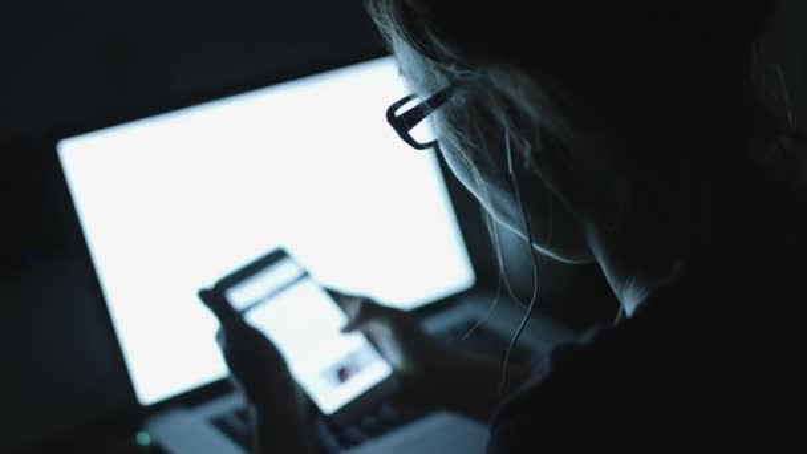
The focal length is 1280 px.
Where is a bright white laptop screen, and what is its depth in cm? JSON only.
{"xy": [254, 209], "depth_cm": 110.0}
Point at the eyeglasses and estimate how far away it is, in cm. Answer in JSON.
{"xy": [416, 117], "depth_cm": 85.0}
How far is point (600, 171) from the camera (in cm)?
80.6
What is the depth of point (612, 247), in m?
0.851
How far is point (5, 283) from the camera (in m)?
1.092
